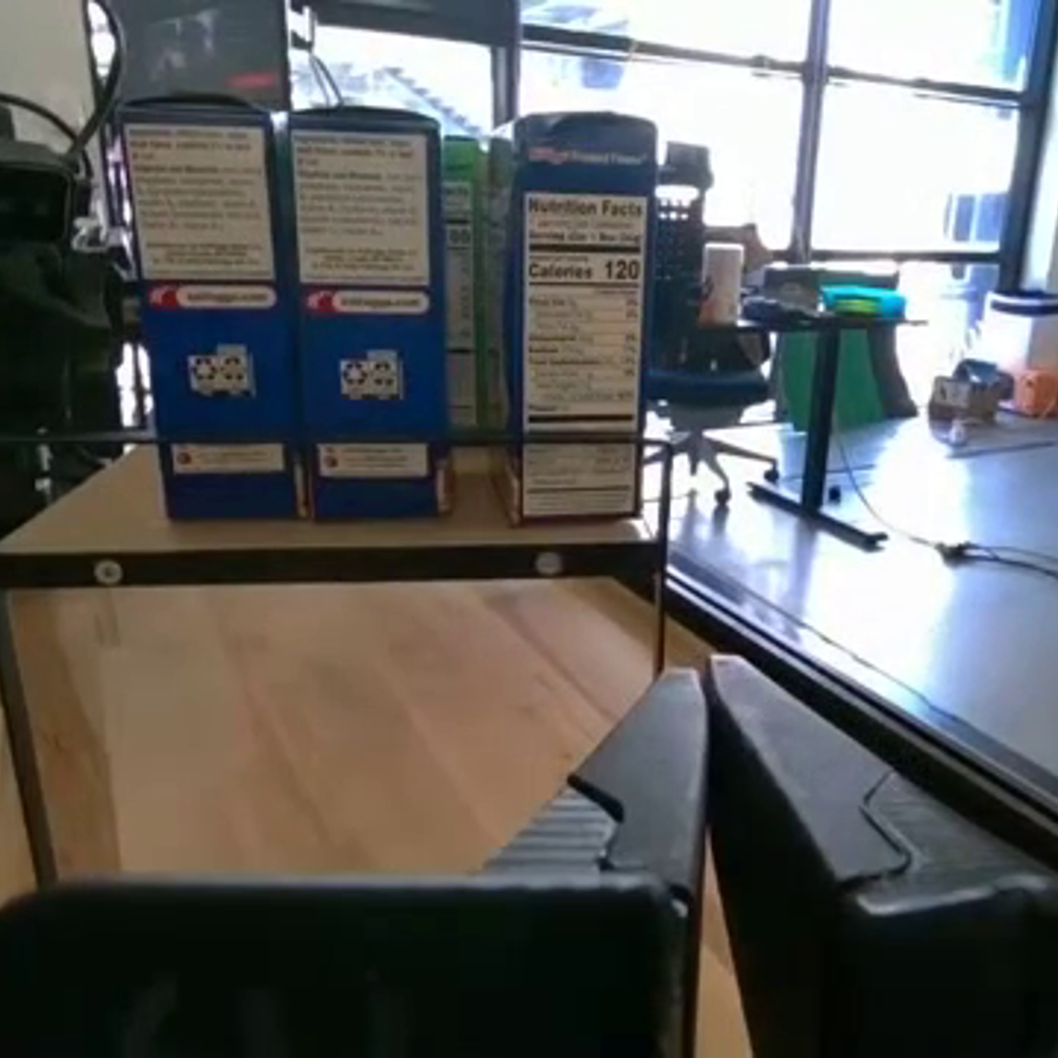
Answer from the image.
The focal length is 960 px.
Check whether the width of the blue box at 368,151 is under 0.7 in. No.
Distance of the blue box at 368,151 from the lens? 11 in.
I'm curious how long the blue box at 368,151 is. 5 in.
